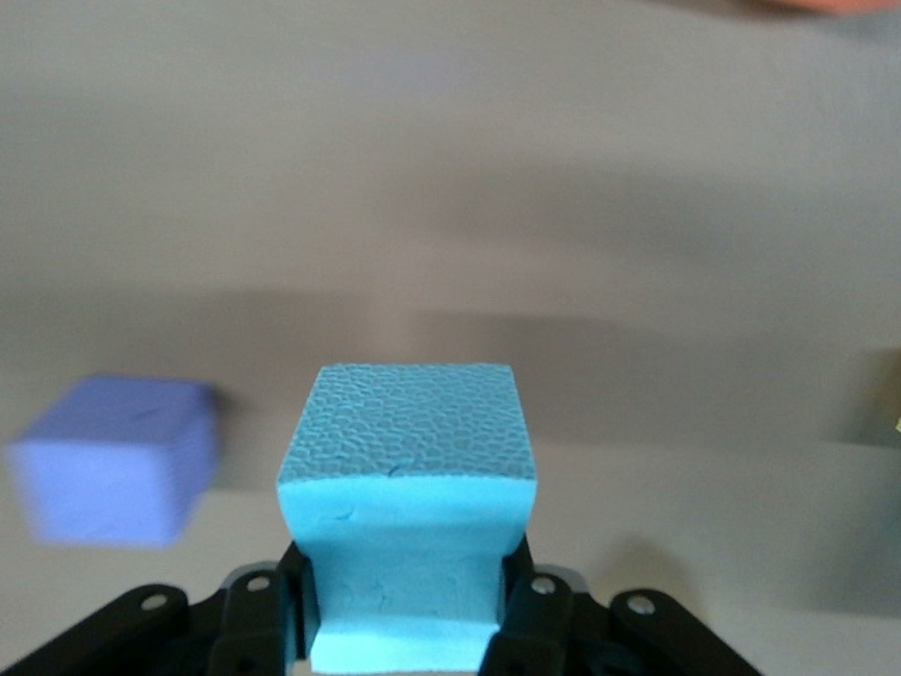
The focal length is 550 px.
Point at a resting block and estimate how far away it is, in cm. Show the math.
Pixel: (408, 485)
Edges: (285, 518), (527, 518)
Size in pixels = 527 - 285 = 242 px
Real size ≈ 5.4 cm
Distance from the camera = focal length × real size / size in pixels = 550 × 5.4 / 242 = 12.3 cm
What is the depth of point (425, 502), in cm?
11.9
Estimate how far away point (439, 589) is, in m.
0.13
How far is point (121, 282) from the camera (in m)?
0.27
